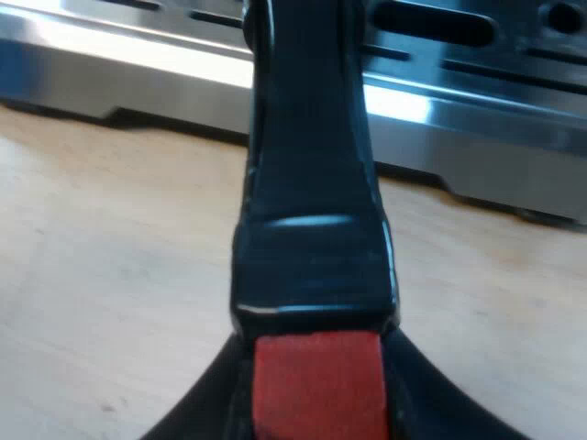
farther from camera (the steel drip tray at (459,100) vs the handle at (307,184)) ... the steel drip tray
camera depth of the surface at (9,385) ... 23.9 centimeters
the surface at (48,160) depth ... 28.8 centimeters
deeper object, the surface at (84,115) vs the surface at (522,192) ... the surface at (84,115)
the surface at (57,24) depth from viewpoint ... 25.4 centimeters
